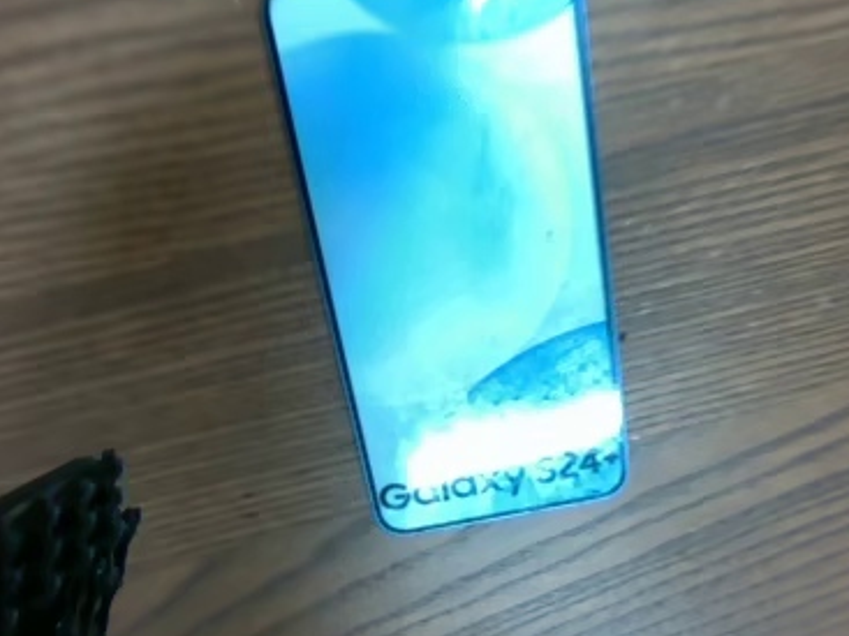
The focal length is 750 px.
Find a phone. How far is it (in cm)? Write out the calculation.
Location: (426, 40)
Edge pixels: (317, 261), (600, 205)
Size in pixels = sqrt((600 - 317)^2 + (261 - 205)^2) = 288 px
True size ≈ 7.5 cm
Depth = focal length * true size / size in pixels = 750 * 7.5 / 288 = 19.5 cm
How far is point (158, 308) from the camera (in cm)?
20.1
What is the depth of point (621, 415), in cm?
21.4
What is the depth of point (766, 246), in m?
0.21
